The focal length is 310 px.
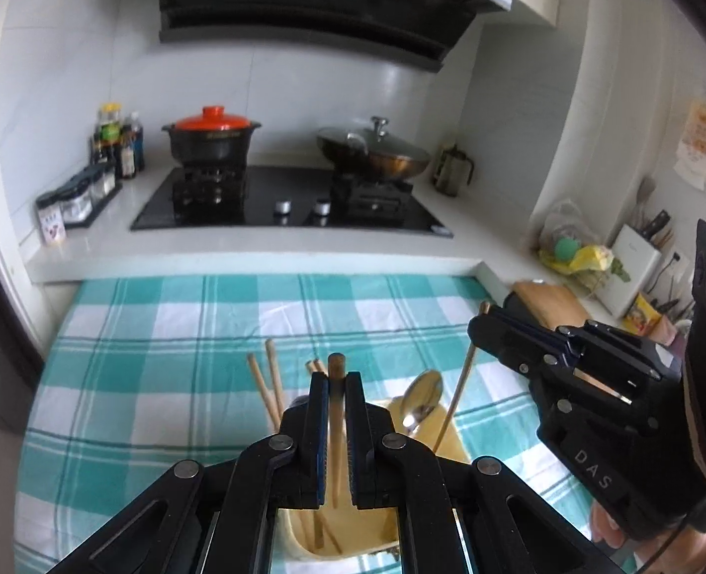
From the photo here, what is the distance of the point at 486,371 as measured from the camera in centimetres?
48.4

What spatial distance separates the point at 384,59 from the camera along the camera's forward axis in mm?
834

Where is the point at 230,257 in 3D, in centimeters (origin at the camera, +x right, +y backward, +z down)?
(-21.5, -51.2, -5.3)

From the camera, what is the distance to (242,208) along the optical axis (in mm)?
638

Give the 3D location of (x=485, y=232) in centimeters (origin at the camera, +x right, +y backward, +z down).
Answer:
(39.7, -85.1, -16.7)

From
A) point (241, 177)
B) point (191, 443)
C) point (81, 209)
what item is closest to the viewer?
point (191, 443)

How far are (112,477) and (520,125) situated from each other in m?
1.21

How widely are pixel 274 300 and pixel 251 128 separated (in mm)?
439

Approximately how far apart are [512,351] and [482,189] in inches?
39.05

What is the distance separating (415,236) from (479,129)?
0.60 metres

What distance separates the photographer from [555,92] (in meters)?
0.60

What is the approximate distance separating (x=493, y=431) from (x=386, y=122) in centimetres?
74.6

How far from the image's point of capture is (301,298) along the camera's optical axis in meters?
0.53

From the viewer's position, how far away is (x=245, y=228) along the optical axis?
1.903 ft

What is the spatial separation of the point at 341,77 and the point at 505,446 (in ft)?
3.52

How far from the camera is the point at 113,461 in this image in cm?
23.1

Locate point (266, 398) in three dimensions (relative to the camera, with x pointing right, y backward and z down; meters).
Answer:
(-0.064, -0.213, 0.083)

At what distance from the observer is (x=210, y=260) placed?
502 mm

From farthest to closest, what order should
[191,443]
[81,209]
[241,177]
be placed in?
[241,177]
[81,209]
[191,443]

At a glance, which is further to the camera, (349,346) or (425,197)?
(425,197)

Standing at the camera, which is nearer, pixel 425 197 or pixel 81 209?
pixel 81 209

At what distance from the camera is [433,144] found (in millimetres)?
1080

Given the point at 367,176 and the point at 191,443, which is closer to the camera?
the point at 191,443
